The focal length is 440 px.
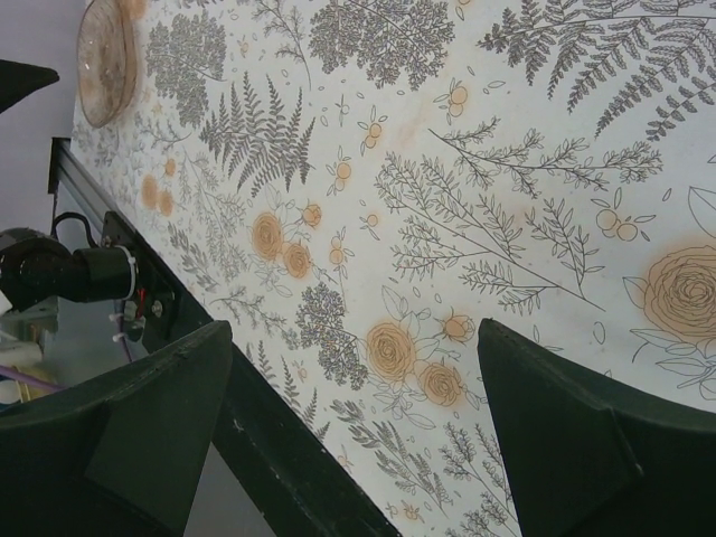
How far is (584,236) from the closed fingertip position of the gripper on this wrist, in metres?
0.134

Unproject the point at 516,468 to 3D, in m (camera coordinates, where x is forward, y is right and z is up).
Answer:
(0.112, 0.041, -0.050)

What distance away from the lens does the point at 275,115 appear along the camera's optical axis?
1.145 feet

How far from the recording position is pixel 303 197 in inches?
13.24

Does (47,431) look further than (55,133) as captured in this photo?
No

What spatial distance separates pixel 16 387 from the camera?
2.398ft

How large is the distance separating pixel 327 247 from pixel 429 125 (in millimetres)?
114

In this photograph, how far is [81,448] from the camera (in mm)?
68

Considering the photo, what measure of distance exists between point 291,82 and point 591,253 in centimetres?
24.5

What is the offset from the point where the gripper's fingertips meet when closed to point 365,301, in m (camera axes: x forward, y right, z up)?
(0.156, 0.006, 0.000)

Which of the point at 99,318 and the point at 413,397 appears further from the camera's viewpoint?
the point at 99,318

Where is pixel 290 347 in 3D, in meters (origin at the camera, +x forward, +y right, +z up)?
(0.361, -0.056, -0.061)

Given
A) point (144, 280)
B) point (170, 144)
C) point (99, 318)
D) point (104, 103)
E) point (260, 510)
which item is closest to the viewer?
point (260, 510)

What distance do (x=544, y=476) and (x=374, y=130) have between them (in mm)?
239

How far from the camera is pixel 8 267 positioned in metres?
0.412

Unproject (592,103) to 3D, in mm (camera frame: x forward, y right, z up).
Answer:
(205, 110, 80)

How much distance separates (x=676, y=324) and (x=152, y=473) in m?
0.210

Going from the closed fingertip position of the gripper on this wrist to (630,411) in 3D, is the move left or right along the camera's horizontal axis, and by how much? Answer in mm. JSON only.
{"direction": "right", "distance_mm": 47}

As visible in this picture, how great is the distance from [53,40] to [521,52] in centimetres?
65.7

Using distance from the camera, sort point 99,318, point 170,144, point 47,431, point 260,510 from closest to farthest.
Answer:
point 47,431
point 260,510
point 170,144
point 99,318

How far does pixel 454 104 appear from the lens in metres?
0.250

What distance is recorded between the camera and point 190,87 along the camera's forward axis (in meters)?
0.424

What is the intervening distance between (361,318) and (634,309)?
0.166 metres

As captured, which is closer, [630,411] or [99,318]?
[630,411]

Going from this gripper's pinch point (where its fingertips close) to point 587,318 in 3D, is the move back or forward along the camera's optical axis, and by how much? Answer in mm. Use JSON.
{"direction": "forward", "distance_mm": 66}

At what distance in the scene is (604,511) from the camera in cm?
7.3

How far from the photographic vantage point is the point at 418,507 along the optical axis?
11.45 inches
